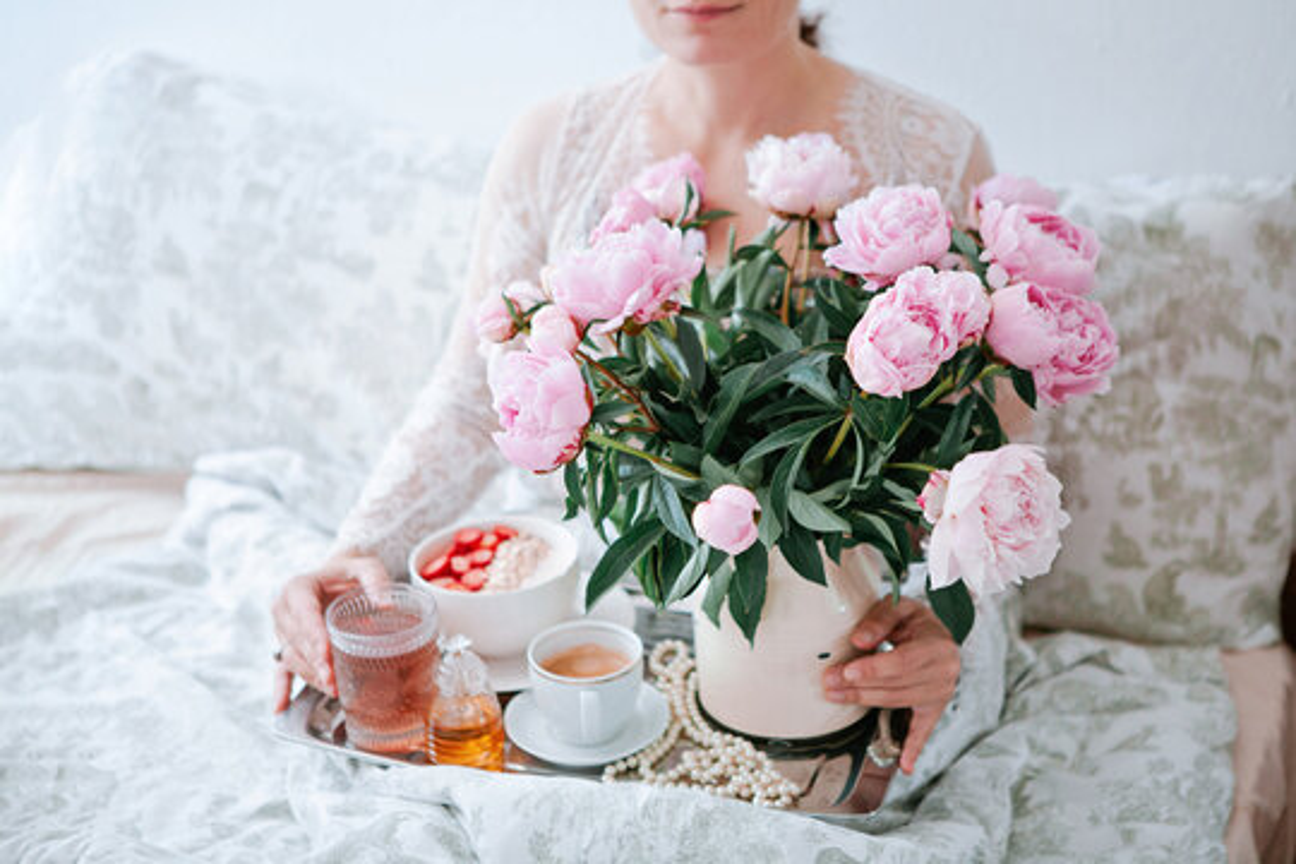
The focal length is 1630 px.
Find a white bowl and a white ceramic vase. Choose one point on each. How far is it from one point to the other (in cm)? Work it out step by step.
White bowl: at (505, 606), depth ~ 123.3 cm
White ceramic vase: at (788, 651), depth ~ 114.1 cm
Offset in the image plane ~ 20.7 cm
Depth offset = 123.3 - 114.1 = 9.2 cm
Straight-line distance = sqrt(offset in the image plane**2 + depth offset**2) = sqrt(20.7**2 + 9.2**2) = 22.7 cm
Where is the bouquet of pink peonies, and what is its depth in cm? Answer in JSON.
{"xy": [805, 380], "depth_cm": 101.5}
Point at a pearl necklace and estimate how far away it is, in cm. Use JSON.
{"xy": [711, 745], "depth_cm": 118.0}
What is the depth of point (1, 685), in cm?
137.0
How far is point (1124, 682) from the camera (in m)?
1.433
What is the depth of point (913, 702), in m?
1.186
